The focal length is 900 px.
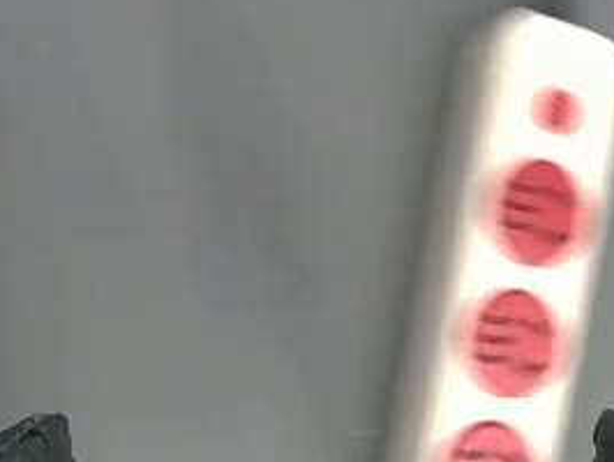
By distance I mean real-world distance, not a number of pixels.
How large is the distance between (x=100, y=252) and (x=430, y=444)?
12.4 centimetres

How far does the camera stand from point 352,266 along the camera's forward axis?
0.317 metres

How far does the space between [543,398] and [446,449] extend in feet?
0.127

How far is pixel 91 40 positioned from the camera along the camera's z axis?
300mm

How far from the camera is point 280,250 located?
31.1cm

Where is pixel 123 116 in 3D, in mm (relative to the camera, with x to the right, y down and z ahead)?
(-60, -37, 301)

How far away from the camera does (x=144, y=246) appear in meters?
0.299

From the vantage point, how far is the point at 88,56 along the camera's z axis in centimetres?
30.0

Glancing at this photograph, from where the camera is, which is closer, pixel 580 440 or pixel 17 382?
pixel 17 382

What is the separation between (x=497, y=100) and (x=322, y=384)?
0.112 meters

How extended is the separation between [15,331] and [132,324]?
3.7 centimetres

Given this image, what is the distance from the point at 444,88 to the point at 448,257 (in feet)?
0.217

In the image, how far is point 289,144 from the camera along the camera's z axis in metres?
0.315

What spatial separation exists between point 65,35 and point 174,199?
0.062 metres

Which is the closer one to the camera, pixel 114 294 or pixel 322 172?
pixel 114 294

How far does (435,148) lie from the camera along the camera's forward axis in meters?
0.329

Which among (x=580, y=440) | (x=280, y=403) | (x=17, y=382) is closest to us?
(x=17, y=382)

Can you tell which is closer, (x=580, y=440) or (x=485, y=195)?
(x=485, y=195)

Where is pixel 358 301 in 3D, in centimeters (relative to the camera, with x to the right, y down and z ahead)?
(1.8, 2.5, 31.7)

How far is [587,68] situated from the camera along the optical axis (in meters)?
0.311

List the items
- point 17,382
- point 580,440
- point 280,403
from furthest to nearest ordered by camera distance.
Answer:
point 580,440
point 280,403
point 17,382

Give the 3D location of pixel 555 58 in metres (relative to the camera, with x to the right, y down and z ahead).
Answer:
(0.083, -0.057, 0.308)

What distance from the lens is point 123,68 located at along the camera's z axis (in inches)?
11.91
